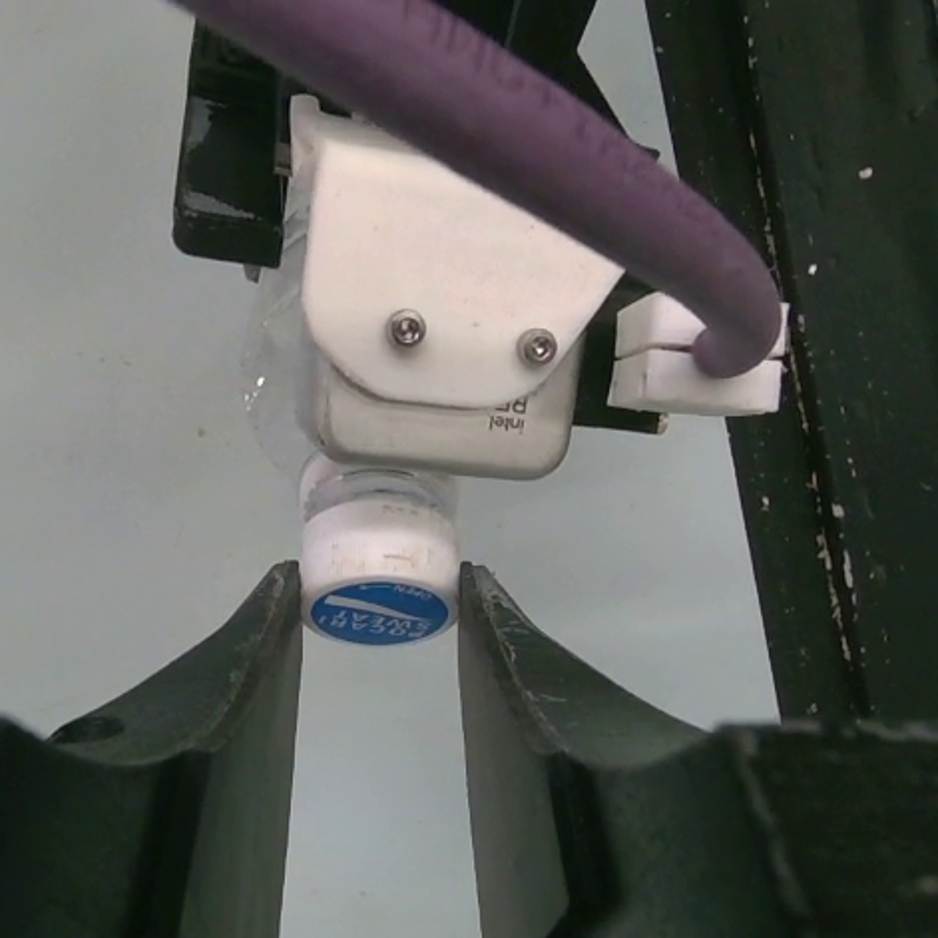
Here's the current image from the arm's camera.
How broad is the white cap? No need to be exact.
3 centimetres
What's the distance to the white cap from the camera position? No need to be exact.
13 centimetres
